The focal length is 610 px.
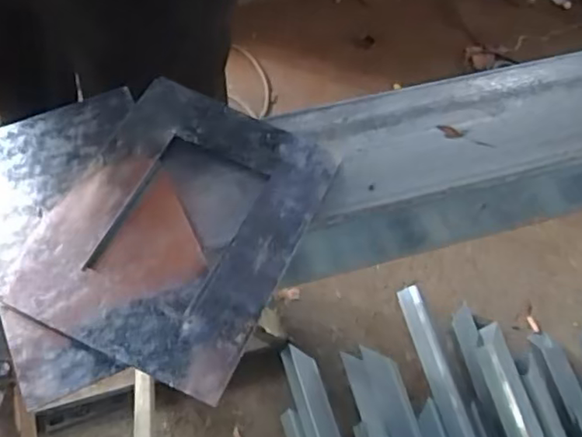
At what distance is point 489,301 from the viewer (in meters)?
1.167

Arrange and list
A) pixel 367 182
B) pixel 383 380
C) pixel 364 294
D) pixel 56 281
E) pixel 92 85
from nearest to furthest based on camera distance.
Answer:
pixel 56 281 < pixel 367 182 < pixel 92 85 < pixel 383 380 < pixel 364 294

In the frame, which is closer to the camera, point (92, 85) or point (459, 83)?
point (459, 83)

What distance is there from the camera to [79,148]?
0.338 meters

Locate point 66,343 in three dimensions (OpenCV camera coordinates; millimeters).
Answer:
(-105, 59, 287)

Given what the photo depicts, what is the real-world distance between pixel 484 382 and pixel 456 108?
2.467 ft

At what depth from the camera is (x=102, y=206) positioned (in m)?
0.315

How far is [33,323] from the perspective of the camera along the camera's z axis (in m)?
0.290

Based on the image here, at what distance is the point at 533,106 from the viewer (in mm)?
366

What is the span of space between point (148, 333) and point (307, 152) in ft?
0.433

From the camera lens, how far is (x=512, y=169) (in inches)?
13.56

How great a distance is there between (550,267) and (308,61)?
2.362 ft

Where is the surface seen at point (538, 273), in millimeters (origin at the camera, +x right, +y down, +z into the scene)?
(489, 108, 1187)

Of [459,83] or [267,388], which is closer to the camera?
[459,83]

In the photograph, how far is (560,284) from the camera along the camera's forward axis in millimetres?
1154

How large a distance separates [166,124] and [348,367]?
0.738 meters

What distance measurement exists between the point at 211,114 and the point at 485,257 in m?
0.973

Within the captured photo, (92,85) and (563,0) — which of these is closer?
(92,85)

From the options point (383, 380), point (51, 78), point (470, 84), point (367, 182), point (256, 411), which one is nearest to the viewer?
point (367, 182)

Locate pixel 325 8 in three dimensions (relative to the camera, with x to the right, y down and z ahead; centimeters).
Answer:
(9.0, -53.8, 155.2)

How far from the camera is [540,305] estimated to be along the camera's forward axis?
1.189 m

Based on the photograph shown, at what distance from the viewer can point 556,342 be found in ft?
3.636

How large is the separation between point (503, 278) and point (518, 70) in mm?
877
